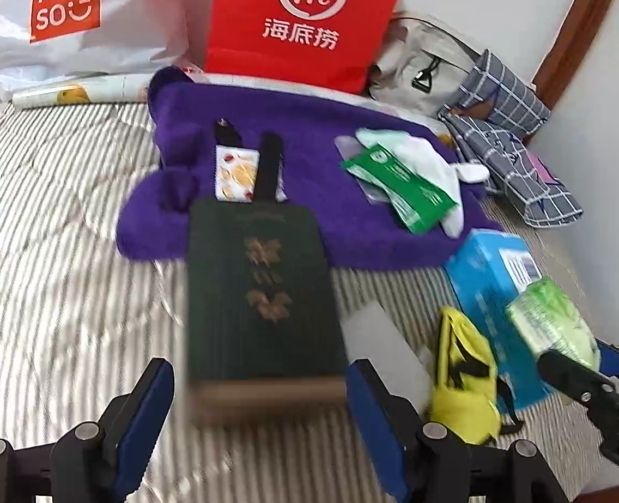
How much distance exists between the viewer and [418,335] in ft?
0.843

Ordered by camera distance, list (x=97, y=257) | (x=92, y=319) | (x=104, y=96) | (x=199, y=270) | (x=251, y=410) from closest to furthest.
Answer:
(x=251, y=410) → (x=199, y=270) → (x=92, y=319) → (x=97, y=257) → (x=104, y=96)

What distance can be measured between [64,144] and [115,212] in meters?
0.122

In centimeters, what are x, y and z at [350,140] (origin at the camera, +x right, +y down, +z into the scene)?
(5.0, -12.9, 37.7)

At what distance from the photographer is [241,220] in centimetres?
18.4

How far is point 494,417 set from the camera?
0.178m

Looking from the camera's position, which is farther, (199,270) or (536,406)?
(536,406)

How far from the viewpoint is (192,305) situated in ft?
0.482

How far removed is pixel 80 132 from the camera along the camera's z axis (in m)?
0.274

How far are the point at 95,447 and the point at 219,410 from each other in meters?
0.077

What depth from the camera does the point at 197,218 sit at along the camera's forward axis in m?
0.178

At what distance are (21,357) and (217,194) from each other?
19.5cm

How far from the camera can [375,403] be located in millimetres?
87

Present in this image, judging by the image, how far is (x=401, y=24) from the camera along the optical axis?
400 mm

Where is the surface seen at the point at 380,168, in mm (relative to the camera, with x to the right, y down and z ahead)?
(73, -84, 328)

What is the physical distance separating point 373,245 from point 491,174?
284 millimetres

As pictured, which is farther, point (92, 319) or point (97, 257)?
point (97, 257)

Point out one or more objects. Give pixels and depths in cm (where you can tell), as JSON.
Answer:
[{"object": "dark green book", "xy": [260, 293], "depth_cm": 15.9}, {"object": "white Miniso bag", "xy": [75, 10]}, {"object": "red paper bag", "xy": [303, 4], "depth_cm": 33.0}, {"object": "purple towel", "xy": [309, 162], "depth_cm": 33.3}, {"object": "green packet", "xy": [401, 184], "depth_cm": 30.7}]
